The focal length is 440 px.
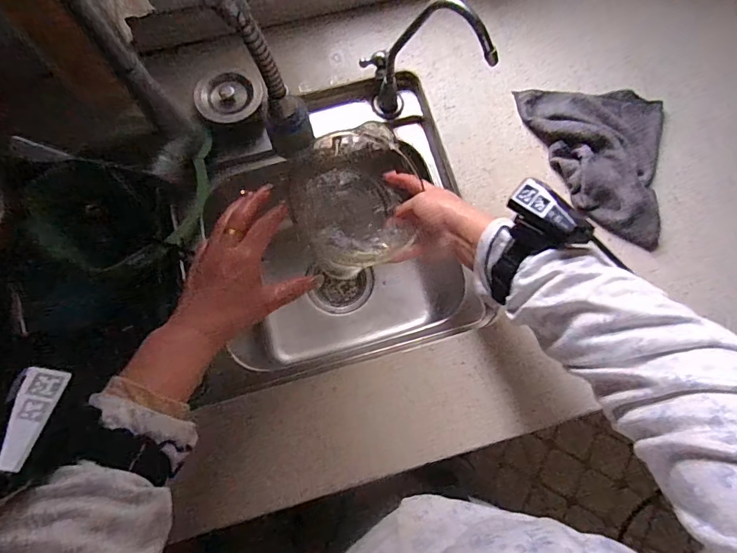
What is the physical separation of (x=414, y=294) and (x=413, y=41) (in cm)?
36.8

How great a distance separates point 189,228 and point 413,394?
341 millimetres

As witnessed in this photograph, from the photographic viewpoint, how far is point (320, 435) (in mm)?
469

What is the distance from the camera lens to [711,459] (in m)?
0.215

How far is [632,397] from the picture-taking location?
0.902 feet

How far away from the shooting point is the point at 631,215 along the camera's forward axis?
0.514m

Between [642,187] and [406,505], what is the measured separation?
44.4cm

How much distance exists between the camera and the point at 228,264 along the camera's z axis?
0.377m

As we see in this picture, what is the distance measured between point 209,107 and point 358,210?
23.6 cm

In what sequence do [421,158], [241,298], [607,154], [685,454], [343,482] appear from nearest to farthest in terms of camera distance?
1. [685,454]
2. [241,298]
3. [343,482]
4. [607,154]
5. [421,158]

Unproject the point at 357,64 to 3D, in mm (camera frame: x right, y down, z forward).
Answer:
(-14, -277, 570)

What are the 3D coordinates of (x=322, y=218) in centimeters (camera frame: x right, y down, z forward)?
(-5.4, -6.9, 52.0)

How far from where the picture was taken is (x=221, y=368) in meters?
0.506

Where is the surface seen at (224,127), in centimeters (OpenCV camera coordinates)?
(-19.0, -19.6, 58.2)

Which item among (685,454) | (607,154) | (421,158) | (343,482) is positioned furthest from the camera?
(421,158)

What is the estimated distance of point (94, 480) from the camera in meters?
0.262

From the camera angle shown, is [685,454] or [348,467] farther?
[348,467]

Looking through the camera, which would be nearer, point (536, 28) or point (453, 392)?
point (453, 392)

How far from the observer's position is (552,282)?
1.106ft

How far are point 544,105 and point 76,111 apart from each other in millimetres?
585

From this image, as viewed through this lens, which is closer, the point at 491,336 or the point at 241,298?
the point at 241,298

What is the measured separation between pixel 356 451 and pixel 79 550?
0.267 meters

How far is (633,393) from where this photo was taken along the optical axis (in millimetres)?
275
